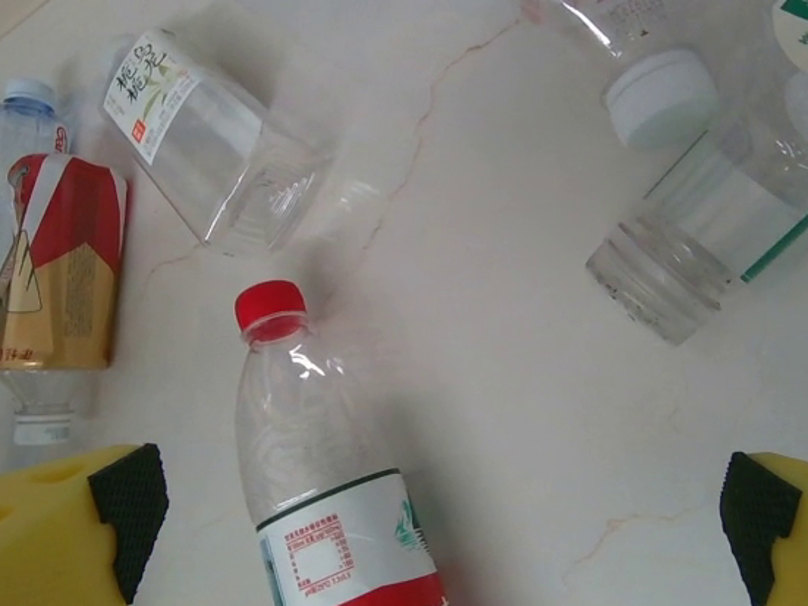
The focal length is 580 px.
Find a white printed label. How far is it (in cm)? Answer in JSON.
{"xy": [156, 78], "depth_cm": 32.3}
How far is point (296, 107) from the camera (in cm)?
32.9
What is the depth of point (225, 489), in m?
0.315
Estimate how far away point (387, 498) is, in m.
0.216
